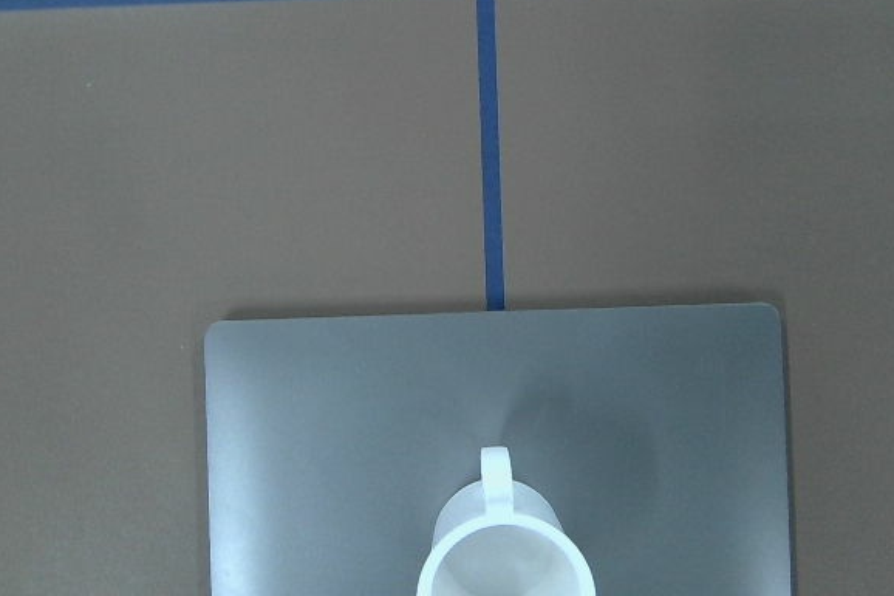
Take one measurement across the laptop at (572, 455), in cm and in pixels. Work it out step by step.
Real size ≈ 30.9 cm
Edges: (208, 467), (788, 448)
Apparent size = √((788 − 208)² + (467 − 448)²) = 580 px
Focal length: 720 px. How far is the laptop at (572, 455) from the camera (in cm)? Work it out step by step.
Distance from the camera = focal length × real size / apparent size = 720 × 30.9 / 580 = 38.4 cm
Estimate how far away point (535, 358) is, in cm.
38.4
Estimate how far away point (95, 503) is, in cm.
39.5
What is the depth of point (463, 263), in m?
0.395
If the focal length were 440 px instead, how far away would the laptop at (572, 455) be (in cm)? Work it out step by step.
Distance from the camera = focal length × real size / apparent size = 440 × 30.9 / 580 = 23.4 cm
